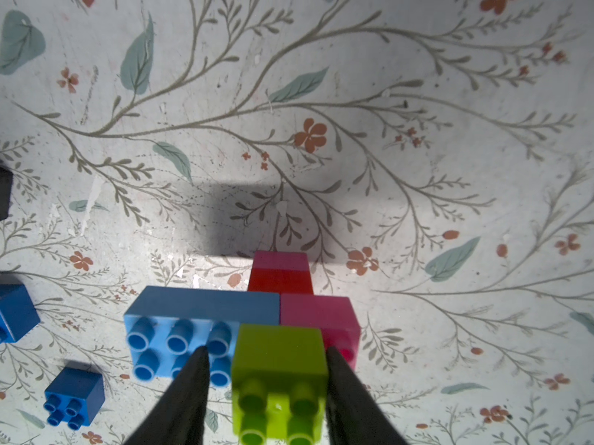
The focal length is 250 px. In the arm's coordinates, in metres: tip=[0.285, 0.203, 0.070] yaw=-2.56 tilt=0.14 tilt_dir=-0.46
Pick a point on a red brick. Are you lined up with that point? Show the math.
Red brick: at (279, 280)
Where the gripper would land: (270, 359)
Error right in the image ≈ 0.002 m
Error up in the image ≈ 0.008 m
Image right, in the arm's axes = (cos(yaw), sin(yaw)) = (cos(-2.56), sin(-2.56)) = (-0.836, -0.549)
Image up, in the arm's axes = (-sin(yaw), cos(yaw)) = (0.549, -0.836)
Move = error right × image right + error up × image up = 0.002 × (-0.836, -0.549) + 0.008 × (0.549, -0.836) = (0.003, -0.008) m
Target = tip + move = (0.285, 0.203) + (0.003, -0.008) = (0.288, 0.195) m
Length of the move = √(0.003² + (-0.008)²) = 0.009 m
Lined up (within 0.02 m)? 0.009 < 0.02, so yes
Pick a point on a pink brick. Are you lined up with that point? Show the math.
Pink brick: at (319, 316)
Where the gripper would land: (270, 359)
Error right in the image ≈ 0.019 m
Error up in the image ≈ 0.008 m
Image right, in the arm's axes = (cos(yaw), sin(yaw)) = (cos(-2.56), sin(-2.56)) = (-0.836, -0.549)
Image up, in the arm's axes = (-sin(yaw), cos(yaw)) = (0.549, -0.836)
Move = error right × image right + error up × image up = 0.019 × (-0.836, -0.549) + 0.008 × (0.549, -0.836) = (-0.011, -0.017) m
Target = tip + move = (0.285, 0.203) + (-0.011, -0.017) = (0.274, 0.186) m
Length of the move = √((-0.011)² + (-0.017)²) = 0.02025 m
Lined up (within 0.02 m)? 0.02025 ≥ 0.02, so no
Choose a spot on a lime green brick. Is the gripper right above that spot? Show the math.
Lime green brick: at (279, 358)
Where the gripper would land: (270, 359)
Error right in the image ≈ 0.003 m
Error up in the image ≈ 0.010 m
Image right, in the arm's axes = (cos(yaw), sin(yaw)) = (cos(-2.56), sin(-2.56)) = (-0.836, -0.549)
Image up, in the arm's axes = (-sin(yaw), cos(yaw)) = (0.549, -0.836)
Move = error right × image right + error up × image up = 0.003 × (-0.836, -0.549) + 0.010 × (0.549, -0.836) = (0.003, -0.010) m
Target = tip + move = (0.285, 0.203) + (0.003, -0.010) = (0.288, 0.193) m
Length of the move = √(0.003² + (-0.010)²) = 0.010 m
Lined up (within 0.02 m)? 0.010 < 0.02, so yes
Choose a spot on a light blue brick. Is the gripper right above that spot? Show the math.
Light blue brick: at (173, 343)
Where the gripper would land: (270, 359)
Error right in the image ≈ -0.040 m
Error up in the image ≈ 0.001 m
Image right, in the arm's axes = (cos(yaw), sin(yaw)) = (cos(-2.56), sin(-2.56)) = (-0.836, -0.549)
Image up, in the arm's axes = (-sin(yaw), cos(yaw)) = (0.549, -0.836)
Move = error right × image right + error up × image up = -0.040 × (-0.836, -0.549) + 0.001 × (0.549, -0.836) = (0.034, 0.021) m
Target = tip + move = (0.285, 0.203) + (0.034, 0.021) = (0.319, 0.224) m
Length of the move = √(0.034² + 0.021²) = 0.040 m
Lined up (within 0.02 m)? 0.040 ≥ 0.02, so no
